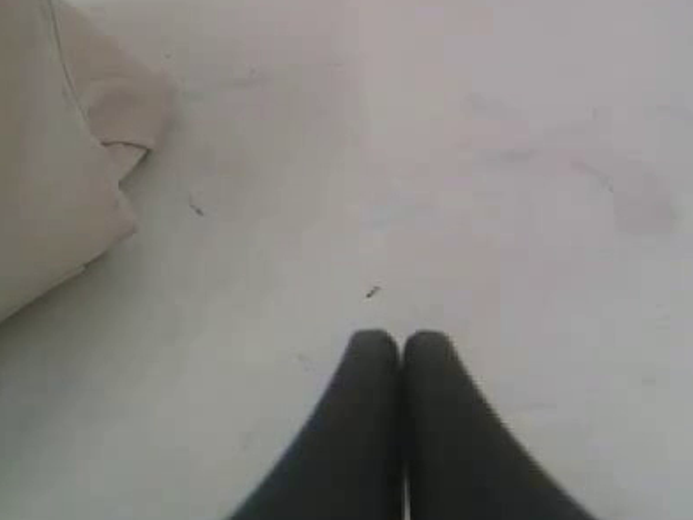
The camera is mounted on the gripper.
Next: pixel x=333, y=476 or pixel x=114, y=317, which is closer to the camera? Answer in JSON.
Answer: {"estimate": "pixel x=333, y=476"}
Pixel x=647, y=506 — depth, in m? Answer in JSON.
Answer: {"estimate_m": 0.277}
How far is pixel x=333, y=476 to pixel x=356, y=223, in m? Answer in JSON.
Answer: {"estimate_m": 0.312}
